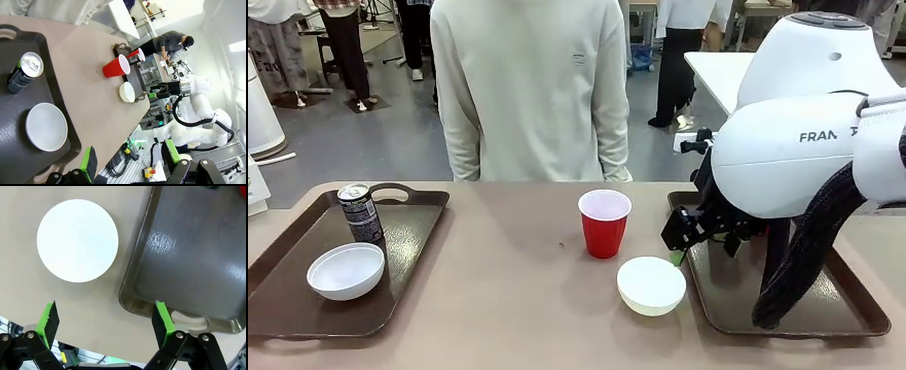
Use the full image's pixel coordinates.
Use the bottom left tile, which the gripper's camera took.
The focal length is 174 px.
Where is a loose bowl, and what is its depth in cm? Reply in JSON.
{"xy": [77, 240], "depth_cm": 22.7}
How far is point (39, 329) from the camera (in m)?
0.096
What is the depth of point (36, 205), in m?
0.273
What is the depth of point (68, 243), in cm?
22.9
